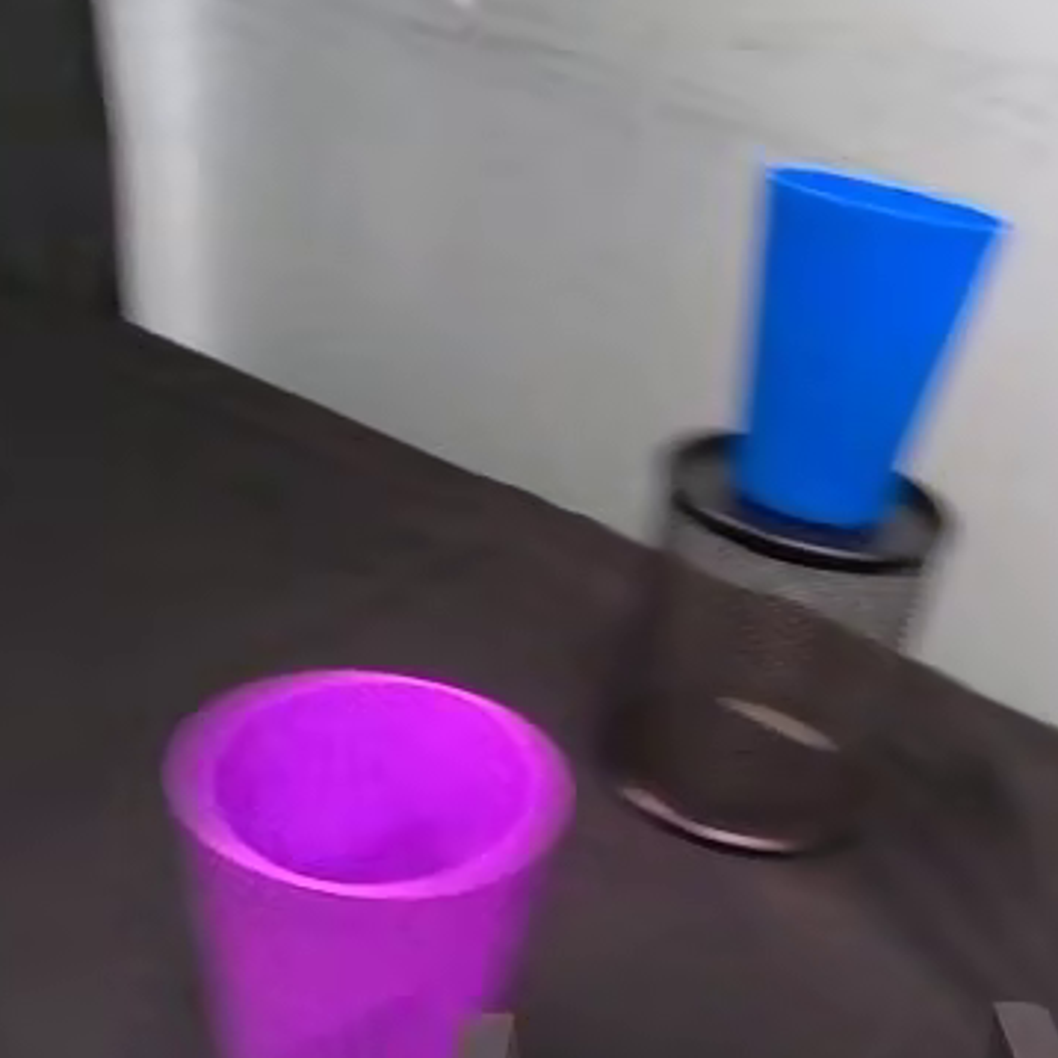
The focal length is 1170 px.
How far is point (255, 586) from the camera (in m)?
0.41
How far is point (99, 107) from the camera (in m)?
0.85
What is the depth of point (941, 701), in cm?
43.7
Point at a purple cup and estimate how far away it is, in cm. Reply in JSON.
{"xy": [370, 820], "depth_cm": 23.9}
